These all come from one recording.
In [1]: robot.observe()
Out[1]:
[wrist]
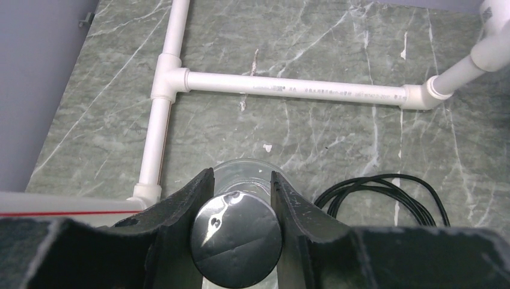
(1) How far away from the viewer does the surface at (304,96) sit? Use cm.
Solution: Around 36 centimetres.
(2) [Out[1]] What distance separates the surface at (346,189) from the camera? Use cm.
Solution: It's roughly 34 centimetres from the lens.
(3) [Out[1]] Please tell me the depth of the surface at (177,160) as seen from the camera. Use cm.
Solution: Roughly 36 centimetres.
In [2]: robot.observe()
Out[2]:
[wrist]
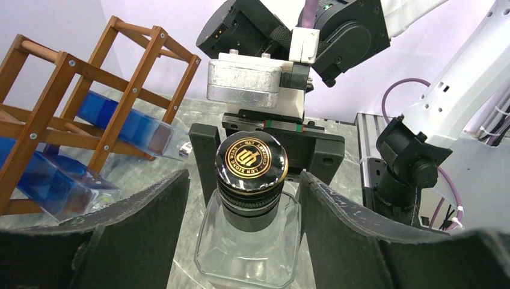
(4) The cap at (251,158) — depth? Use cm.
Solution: I'd estimate 10 centimetres.
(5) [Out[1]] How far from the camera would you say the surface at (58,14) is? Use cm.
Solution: The camera is 40 centimetres from the surface at (58,14).
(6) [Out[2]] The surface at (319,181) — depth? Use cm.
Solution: Somewhere near 12 centimetres.
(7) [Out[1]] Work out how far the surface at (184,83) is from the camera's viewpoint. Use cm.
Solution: Roughly 36 centimetres.
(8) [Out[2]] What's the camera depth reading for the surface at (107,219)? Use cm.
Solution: The camera is 8 centimetres from the surface at (107,219).
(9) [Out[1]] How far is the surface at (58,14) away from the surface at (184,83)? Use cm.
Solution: roughly 24 centimetres
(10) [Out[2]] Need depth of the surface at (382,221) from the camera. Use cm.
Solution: It's 8 centimetres away.
